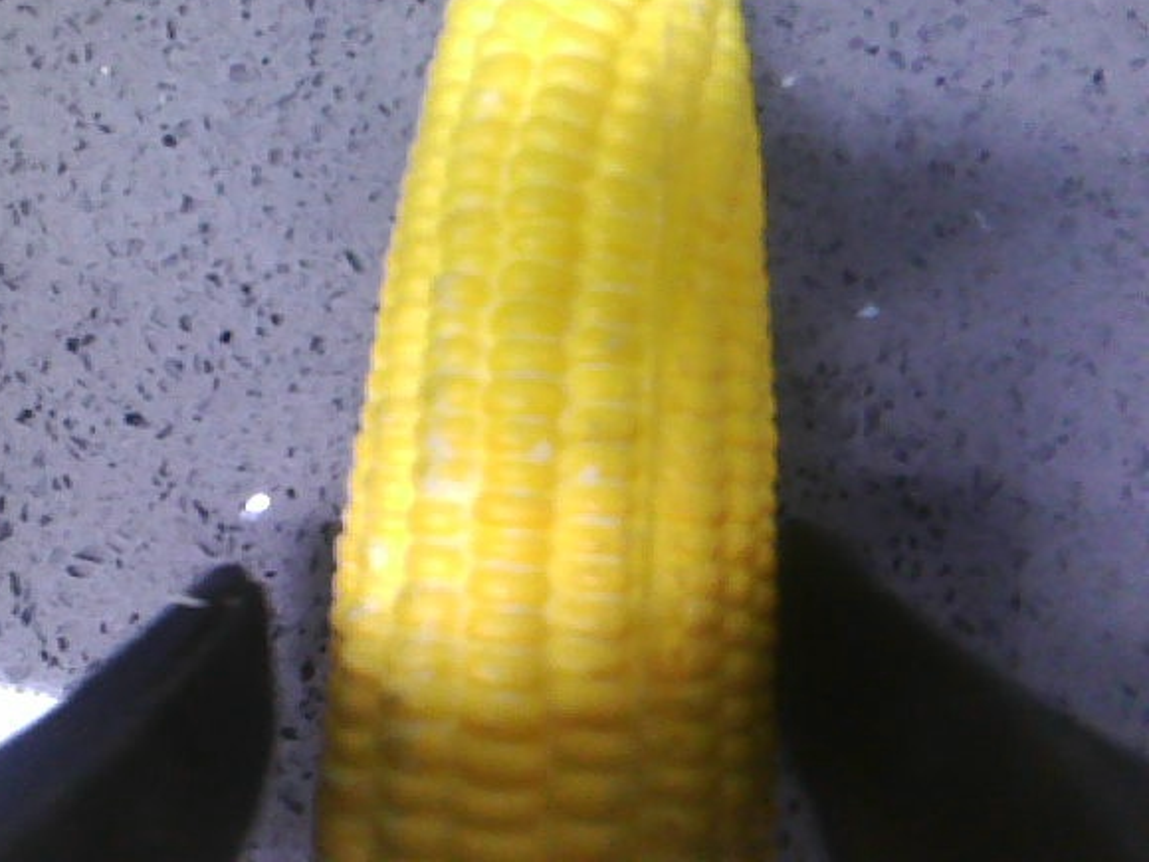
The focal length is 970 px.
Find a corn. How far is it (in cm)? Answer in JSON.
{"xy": [551, 613], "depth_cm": 9.3}
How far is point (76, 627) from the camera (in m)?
0.137
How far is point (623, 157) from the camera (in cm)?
10.1
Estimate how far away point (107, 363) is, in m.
0.142
